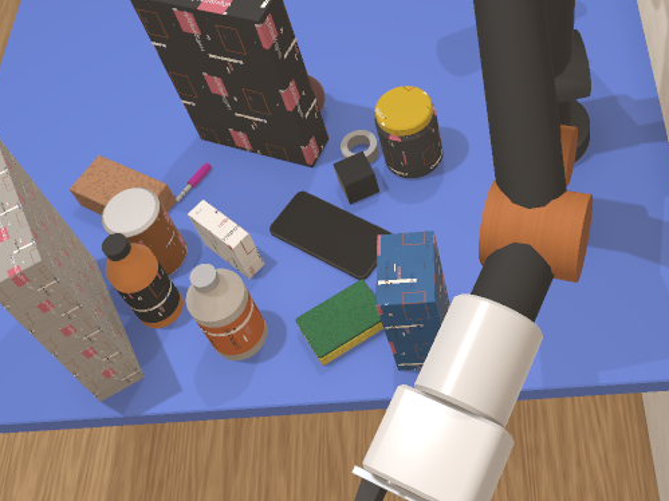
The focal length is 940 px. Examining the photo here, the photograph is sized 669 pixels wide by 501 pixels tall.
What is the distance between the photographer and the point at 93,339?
41.78 inches

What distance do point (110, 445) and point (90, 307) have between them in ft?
3.04

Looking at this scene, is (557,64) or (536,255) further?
(557,64)

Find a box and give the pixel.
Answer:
(233, 63)

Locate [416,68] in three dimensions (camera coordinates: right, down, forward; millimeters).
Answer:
(118, -262, 1340)

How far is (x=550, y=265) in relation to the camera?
66.9 cm

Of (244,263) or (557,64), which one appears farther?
(244,263)

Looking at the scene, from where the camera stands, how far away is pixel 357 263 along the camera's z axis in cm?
117.6

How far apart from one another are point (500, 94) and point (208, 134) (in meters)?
0.73

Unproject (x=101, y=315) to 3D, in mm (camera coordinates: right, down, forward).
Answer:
(-266, 74, 1094)

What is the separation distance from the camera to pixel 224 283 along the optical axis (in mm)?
1061

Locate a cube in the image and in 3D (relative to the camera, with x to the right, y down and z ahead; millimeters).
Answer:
(355, 177), at (28, -94, 1203)

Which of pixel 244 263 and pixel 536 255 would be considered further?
pixel 244 263

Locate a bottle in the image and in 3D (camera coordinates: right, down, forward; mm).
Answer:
(141, 281), at (-224, 36, 1109)

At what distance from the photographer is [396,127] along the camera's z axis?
1153 millimetres

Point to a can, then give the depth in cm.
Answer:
[145,225], 114.6 cm

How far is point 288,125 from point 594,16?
482 millimetres

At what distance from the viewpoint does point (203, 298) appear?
105.5 cm

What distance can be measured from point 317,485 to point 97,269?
727 millimetres

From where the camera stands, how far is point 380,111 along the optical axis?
1.17 metres

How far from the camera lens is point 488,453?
0.62 m
